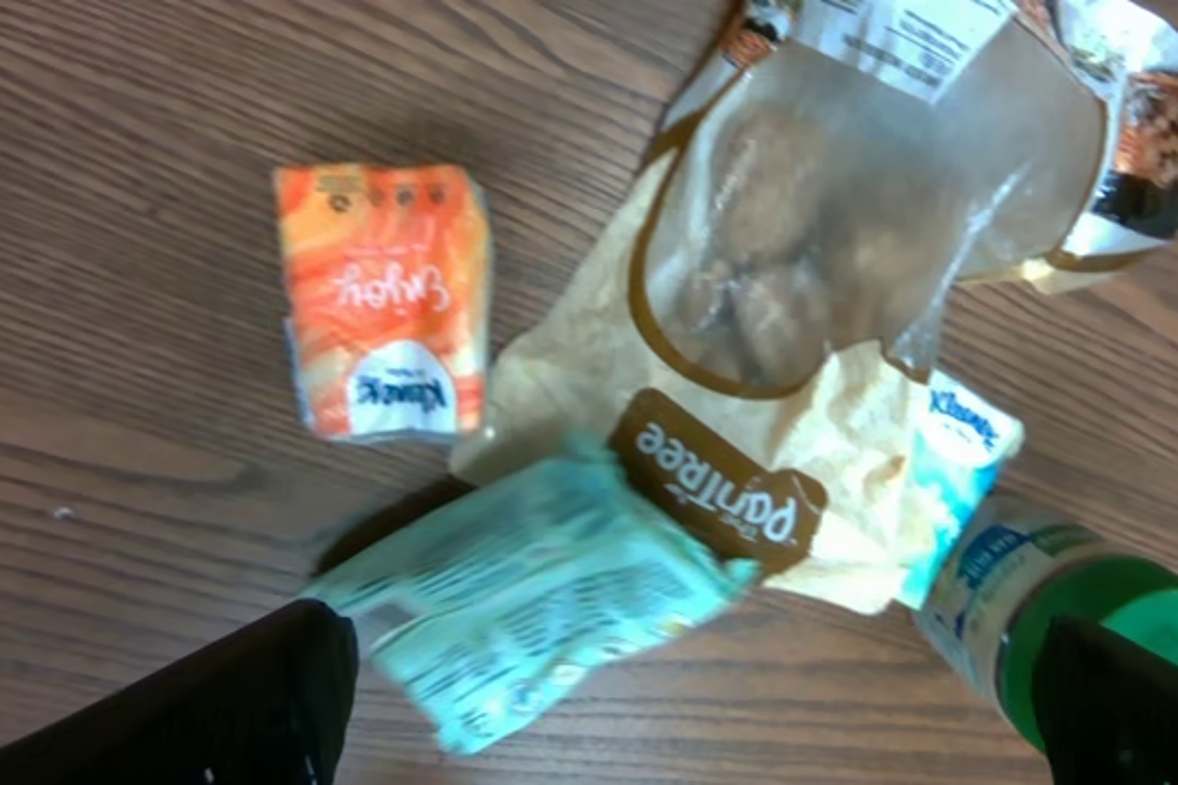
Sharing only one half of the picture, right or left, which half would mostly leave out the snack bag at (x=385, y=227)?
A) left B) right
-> B
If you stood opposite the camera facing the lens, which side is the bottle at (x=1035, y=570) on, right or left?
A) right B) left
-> B
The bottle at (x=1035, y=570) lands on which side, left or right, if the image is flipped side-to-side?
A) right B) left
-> B
